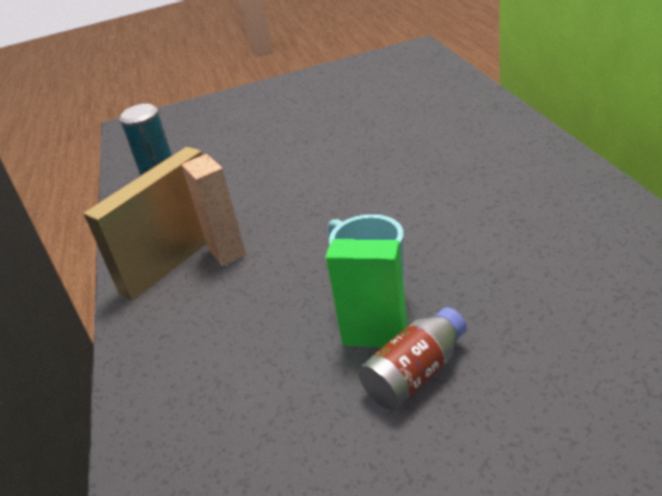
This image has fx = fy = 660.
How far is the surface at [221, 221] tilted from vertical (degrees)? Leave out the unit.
0

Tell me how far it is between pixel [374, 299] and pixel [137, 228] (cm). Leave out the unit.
30

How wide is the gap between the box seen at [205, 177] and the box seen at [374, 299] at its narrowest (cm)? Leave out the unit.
19

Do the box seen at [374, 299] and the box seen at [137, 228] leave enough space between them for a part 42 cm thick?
No

